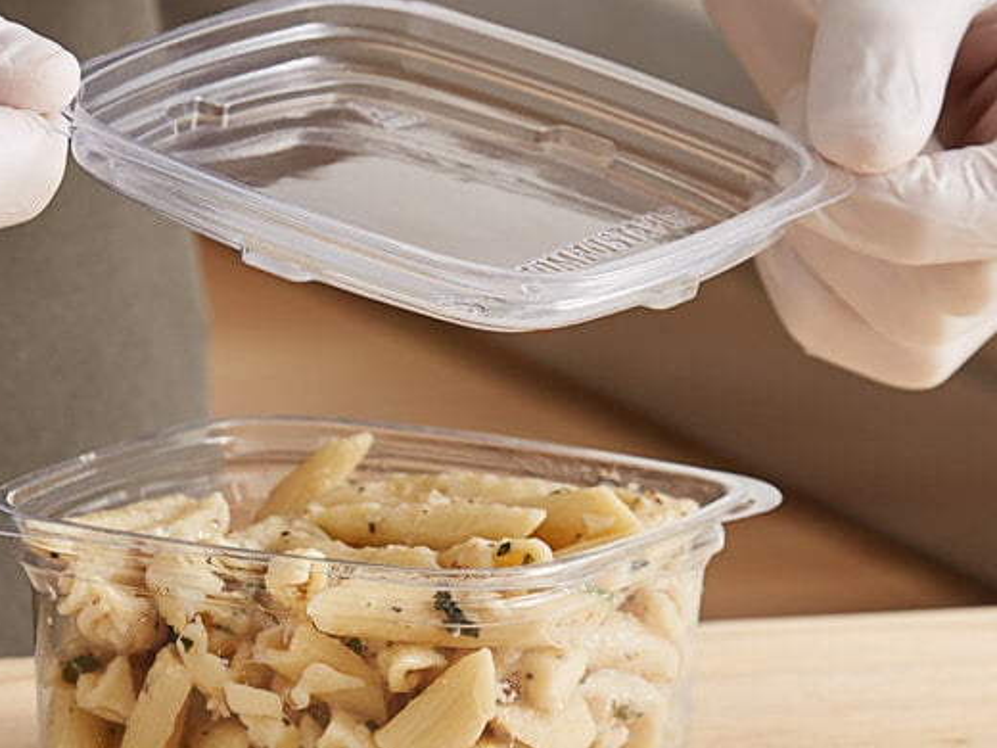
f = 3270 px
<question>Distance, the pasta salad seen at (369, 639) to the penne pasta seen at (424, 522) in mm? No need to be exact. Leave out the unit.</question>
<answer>37</answer>
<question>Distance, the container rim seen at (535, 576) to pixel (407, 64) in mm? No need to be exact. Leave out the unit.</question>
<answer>172</answer>
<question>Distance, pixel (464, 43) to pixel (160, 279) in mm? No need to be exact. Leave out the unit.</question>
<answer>144</answer>
